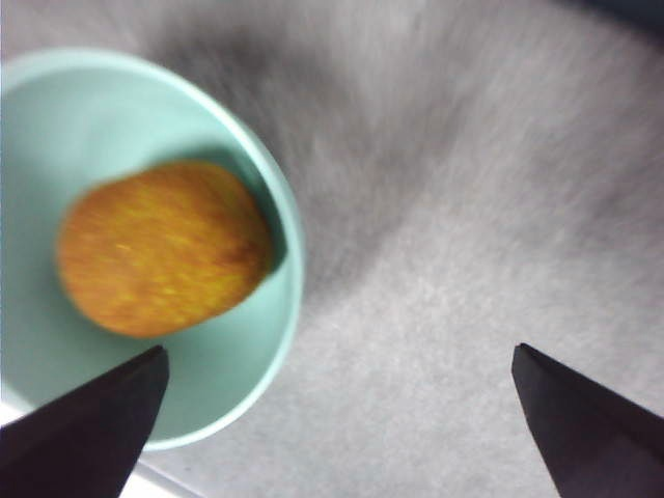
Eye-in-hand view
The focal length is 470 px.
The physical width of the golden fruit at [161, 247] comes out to 0.068 meters.
